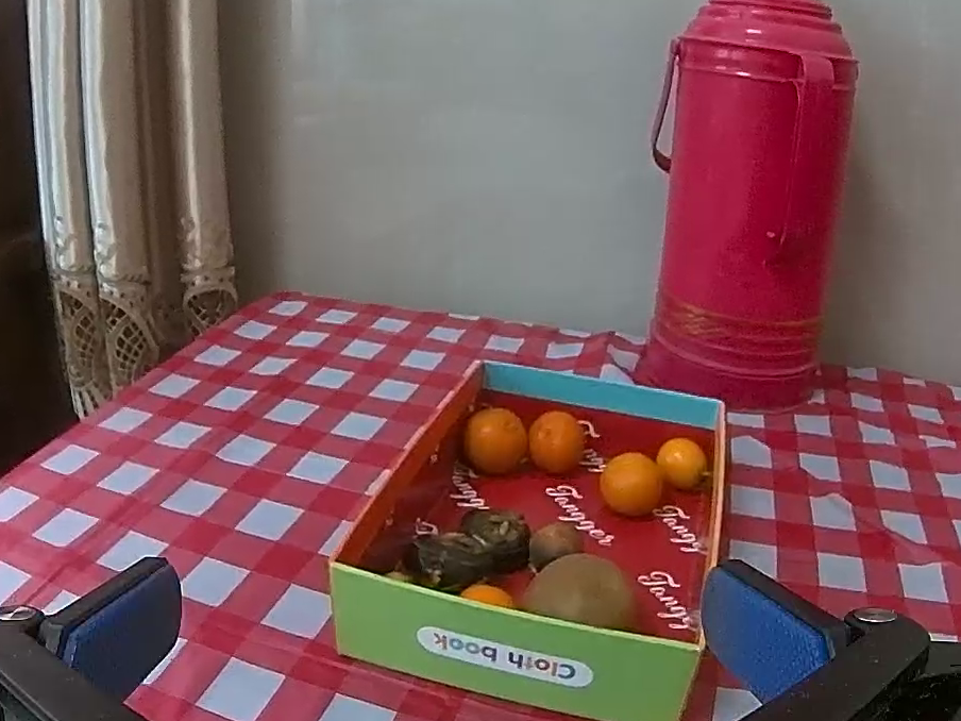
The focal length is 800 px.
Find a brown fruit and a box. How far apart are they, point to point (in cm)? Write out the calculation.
Brown fruit: at (583, 587), depth: about 35.2 cm
Box: at (601, 673), depth: about 31.1 cm
Gap in the image plane: about 2.7 cm
Depth gap = 35.2 - 31.1 = 4.1 cm
Distance = sqrt(gap in the image plane^2 + depth gap^2) = sqrt(2.7^2 + 4.1^2) = 4.9 cm
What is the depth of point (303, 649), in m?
0.366
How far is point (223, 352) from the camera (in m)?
0.684
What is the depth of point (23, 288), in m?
0.807
